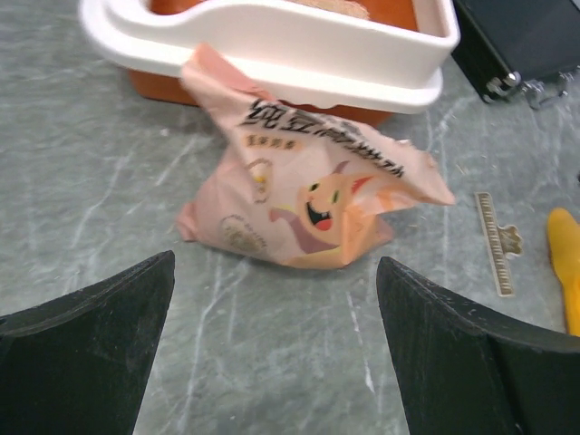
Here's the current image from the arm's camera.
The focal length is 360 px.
- What's the remaining forward stroke to the bag at (301, 186), in centimetres?
- About 13.8 centimetres.
- Where does the bag at (301, 186) sit laterally compared with the fingertips, in centimetres?
- Best guess: 1.5 centimetres right.
